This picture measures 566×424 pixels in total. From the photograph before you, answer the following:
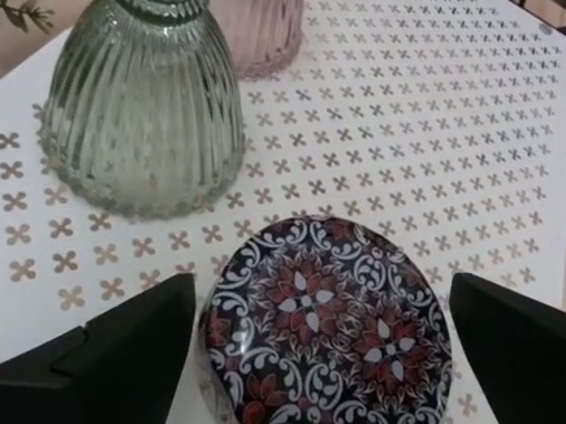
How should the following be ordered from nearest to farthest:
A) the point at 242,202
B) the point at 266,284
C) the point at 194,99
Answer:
the point at 266,284 → the point at 194,99 → the point at 242,202

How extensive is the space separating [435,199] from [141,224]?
119mm

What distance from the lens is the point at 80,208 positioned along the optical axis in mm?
132

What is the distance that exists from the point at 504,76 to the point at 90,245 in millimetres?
235

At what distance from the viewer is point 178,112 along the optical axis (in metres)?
0.12

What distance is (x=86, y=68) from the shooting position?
11.5cm

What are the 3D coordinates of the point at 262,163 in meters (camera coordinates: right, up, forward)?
(-0.008, 0.018, 0.162)

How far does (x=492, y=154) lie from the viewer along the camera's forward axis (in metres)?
0.20

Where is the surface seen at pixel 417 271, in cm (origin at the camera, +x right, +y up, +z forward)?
(3.5, -1.5, 10.9)

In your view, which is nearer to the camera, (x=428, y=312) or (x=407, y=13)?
(x=428, y=312)

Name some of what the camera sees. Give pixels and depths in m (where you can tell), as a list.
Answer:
- ribbed green glass vase (146, 102)
- white perforated tray (456, 128): 0.207 m
- patterned purple round puck (323, 329): 0.094 m

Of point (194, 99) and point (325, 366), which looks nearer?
point (325, 366)

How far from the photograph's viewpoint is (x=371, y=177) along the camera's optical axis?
17.5 centimetres

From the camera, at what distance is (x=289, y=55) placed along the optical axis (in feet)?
0.62

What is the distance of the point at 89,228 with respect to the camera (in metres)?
0.13

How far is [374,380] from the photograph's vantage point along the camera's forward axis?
91 mm

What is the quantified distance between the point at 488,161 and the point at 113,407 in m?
0.19

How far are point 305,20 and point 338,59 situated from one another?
0.03 meters
